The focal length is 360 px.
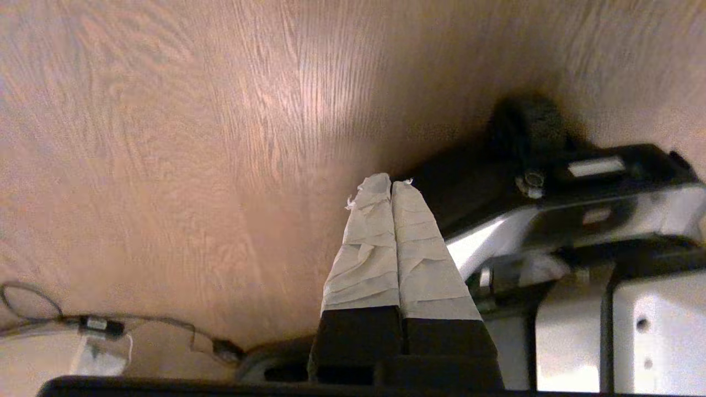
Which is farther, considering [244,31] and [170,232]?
[170,232]

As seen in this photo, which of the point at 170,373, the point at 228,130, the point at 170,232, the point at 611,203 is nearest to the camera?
the point at 611,203

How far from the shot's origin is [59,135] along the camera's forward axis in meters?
0.496

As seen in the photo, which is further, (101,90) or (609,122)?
(609,122)

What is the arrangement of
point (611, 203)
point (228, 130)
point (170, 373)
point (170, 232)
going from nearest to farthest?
point (611, 203), point (228, 130), point (170, 232), point (170, 373)

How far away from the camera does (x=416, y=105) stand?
56.4cm

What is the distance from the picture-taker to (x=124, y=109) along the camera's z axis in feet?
1.596

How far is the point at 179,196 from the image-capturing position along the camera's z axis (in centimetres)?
63.6

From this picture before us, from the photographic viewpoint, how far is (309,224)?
0.757 meters

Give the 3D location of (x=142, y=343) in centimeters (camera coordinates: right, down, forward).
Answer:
(-60.5, 40.5, 101.9)

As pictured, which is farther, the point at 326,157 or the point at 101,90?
the point at 326,157

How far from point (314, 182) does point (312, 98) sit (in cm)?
18.2

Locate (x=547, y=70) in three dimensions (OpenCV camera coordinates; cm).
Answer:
(30.8, -20.9, 56.1)

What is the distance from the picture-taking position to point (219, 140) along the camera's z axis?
554 mm

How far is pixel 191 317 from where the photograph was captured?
0.979 m

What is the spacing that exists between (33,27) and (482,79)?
1.867 ft

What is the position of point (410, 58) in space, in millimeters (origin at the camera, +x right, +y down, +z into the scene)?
(81, -202, 500)

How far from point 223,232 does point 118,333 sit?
0.547 metres

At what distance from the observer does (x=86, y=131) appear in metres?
0.500

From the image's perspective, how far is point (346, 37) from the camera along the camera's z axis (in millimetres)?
461

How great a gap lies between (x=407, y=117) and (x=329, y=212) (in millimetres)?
262

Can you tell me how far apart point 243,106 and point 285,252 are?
0.401 metres

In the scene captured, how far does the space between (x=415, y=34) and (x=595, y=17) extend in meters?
0.270
